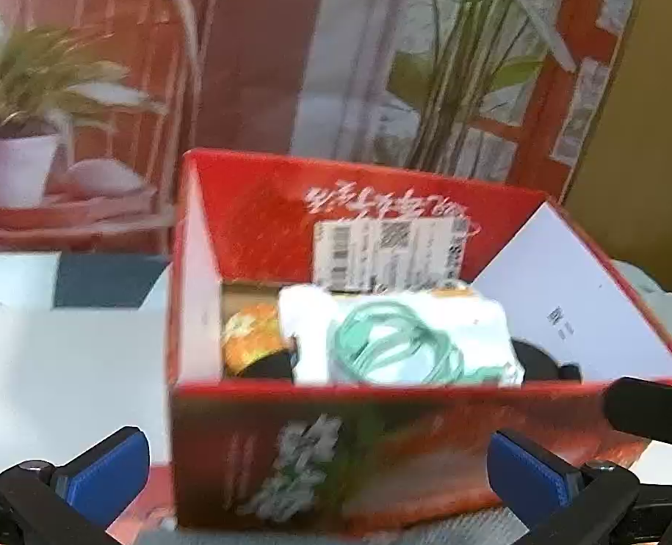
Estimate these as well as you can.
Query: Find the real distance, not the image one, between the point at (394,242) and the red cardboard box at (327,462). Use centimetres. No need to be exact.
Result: 23 centimetres
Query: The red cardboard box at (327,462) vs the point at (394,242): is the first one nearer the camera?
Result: yep
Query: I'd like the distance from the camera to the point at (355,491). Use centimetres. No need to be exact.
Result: 25 centimetres
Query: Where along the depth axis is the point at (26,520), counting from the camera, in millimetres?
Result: 69 millimetres
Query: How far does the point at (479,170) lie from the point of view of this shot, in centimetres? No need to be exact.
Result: 64 centimetres
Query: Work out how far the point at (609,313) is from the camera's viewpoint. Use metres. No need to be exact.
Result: 0.35 metres
